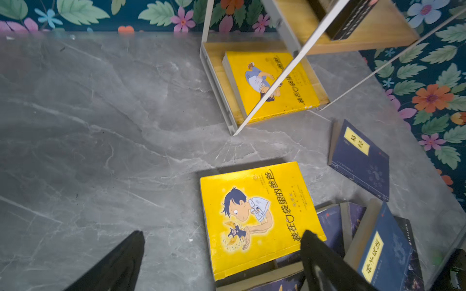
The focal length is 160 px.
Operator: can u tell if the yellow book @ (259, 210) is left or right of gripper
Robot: right
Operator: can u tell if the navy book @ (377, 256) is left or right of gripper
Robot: right
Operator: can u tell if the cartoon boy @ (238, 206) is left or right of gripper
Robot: right
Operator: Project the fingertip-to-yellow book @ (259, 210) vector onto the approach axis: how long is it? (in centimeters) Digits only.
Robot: 15.2
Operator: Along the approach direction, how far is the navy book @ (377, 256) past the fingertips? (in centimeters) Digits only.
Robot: 12.4
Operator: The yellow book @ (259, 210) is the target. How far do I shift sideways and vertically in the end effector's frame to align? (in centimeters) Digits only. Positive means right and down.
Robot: (6.8, 13.9)
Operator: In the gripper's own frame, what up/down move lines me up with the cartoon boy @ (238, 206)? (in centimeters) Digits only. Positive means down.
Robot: 12.7
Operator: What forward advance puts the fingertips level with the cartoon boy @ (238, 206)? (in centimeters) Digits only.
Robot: 15.0
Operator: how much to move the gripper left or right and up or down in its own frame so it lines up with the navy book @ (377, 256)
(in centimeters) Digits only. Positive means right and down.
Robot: (29.6, 22.3)
